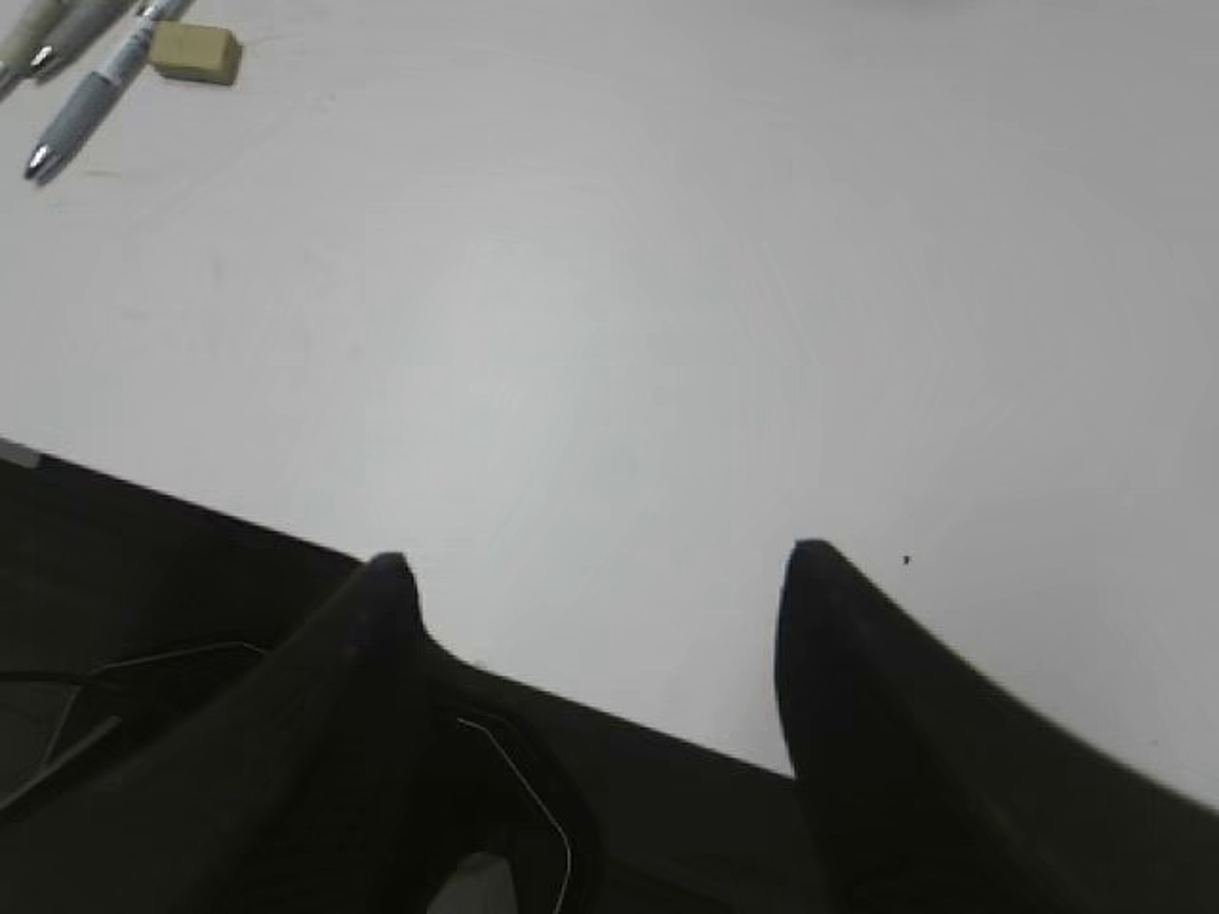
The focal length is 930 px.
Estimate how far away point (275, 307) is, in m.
0.390
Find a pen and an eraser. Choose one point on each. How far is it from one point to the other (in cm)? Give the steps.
Pen: pixel (103, 86), depth ≈ 40.8 cm
Eraser: pixel (187, 52), depth ≈ 40.5 cm
Offset in the image plane ≈ 4.0 cm
Depth offset = 40.8 − 40.5 = 0.3 cm
Distance = √(offset in the image plane² + depth offset²) = √(4.0² + 0.3²) = 4.0 cm
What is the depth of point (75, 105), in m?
0.404
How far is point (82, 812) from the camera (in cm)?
6.7
